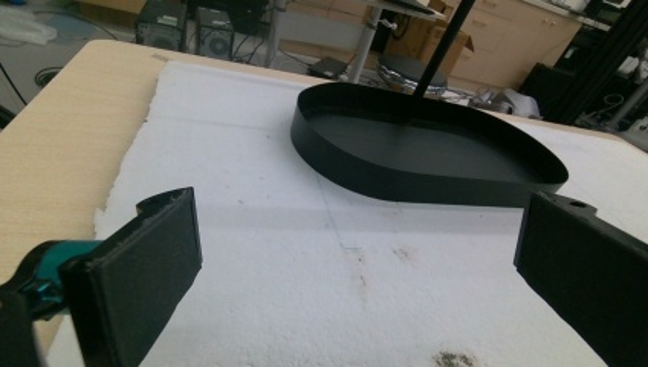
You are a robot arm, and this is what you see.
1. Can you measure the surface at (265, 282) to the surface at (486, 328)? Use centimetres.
The distance is about 12.9cm.
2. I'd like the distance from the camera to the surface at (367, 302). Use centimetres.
Roughly 18.0cm from the viewpoint.
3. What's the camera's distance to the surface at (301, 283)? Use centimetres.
The surface at (301, 283) sits about 17.8cm away.
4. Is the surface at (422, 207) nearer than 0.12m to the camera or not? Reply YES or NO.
NO
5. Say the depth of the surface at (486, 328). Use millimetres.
The camera is 188mm from the surface at (486, 328).
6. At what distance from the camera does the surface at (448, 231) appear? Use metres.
0.254m.
